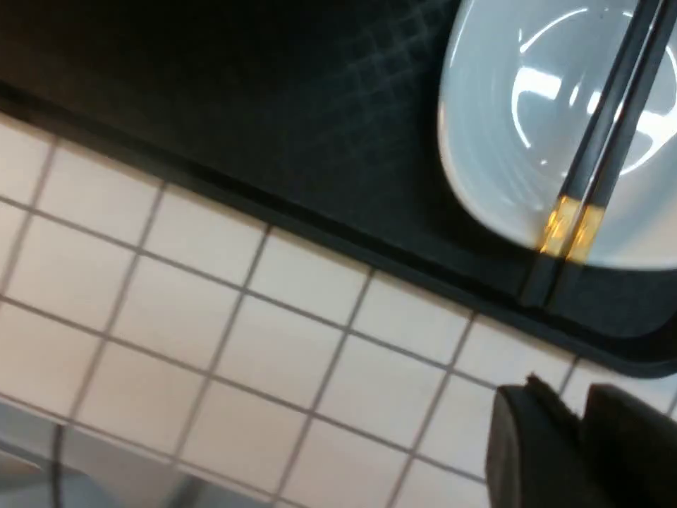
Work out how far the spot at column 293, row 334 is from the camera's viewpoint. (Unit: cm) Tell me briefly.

28 centimeters, roughly.

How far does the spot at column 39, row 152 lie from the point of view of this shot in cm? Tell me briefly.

27 centimeters, roughly.

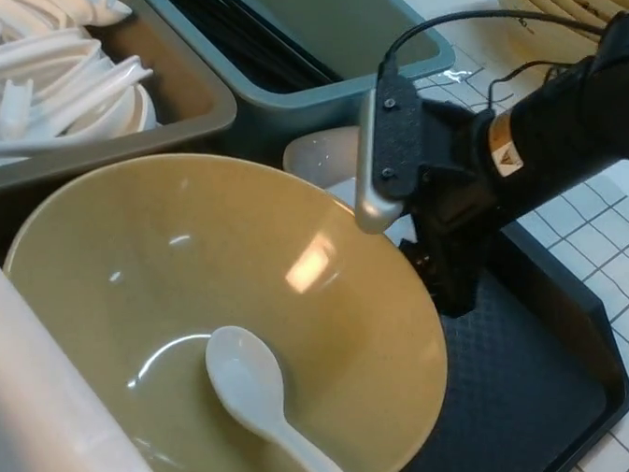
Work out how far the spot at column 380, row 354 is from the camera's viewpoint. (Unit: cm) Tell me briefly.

48 centimeters, roughly.

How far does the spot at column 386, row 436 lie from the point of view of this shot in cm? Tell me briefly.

44 centimeters, roughly.

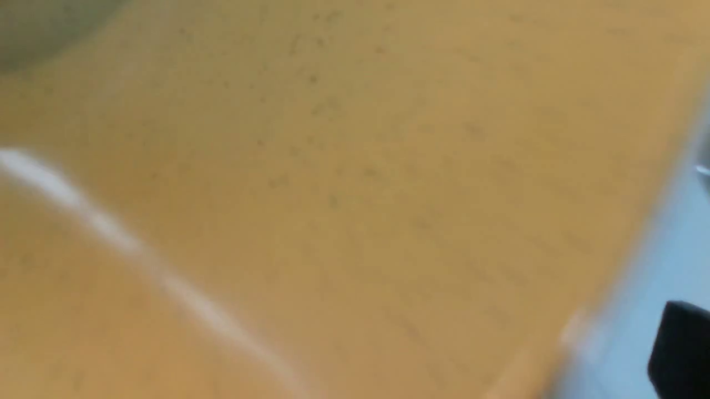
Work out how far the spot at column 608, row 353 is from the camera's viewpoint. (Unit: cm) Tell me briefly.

17 centimeters, roughly.

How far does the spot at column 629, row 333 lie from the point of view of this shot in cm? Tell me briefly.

17 centimeters, roughly.

